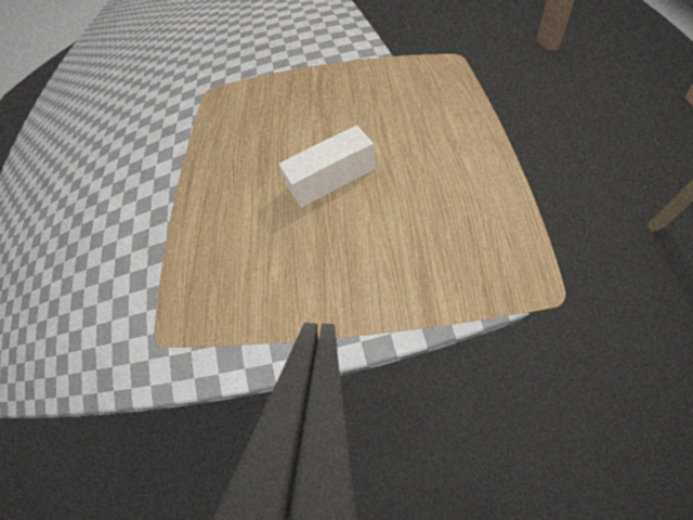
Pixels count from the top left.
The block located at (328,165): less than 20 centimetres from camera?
no

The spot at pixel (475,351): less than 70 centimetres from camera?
no

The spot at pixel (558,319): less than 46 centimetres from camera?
no

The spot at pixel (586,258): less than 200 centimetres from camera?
yes

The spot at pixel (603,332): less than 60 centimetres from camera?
no

